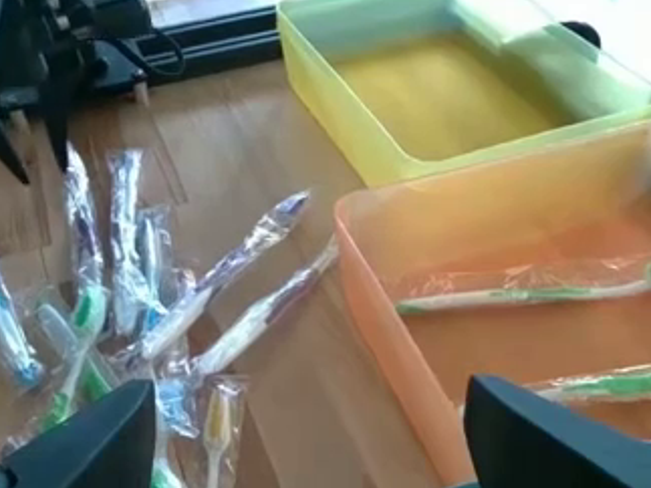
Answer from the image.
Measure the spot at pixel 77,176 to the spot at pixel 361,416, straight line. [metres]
roughly 0.288 m
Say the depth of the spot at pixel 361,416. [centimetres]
roughly 34.0 cm
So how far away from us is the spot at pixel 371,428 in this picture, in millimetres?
roughly 335 mm
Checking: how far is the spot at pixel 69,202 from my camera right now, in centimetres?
roughly 46.1 cm
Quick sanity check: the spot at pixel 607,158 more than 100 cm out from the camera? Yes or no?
no
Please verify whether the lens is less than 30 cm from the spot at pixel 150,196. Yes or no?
no
